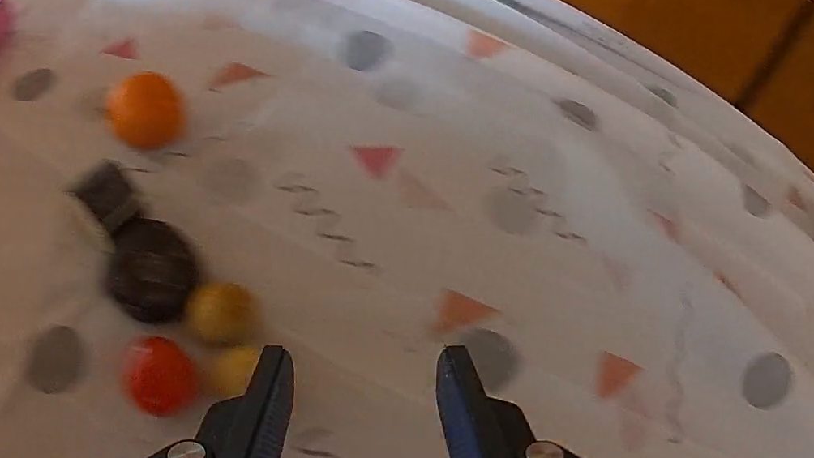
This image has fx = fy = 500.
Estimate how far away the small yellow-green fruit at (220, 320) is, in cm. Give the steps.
True size ≈ 2.4 cm
Edges: (220, 283), (220, 344)
Apparent size = 344 - 283 = 61 px
Depth = focal length * true size / apparent size = 500 * 2.4 / 61 = 19.7 cm
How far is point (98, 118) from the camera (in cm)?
25.3
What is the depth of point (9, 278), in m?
0.19
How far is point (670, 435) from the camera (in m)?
0.20
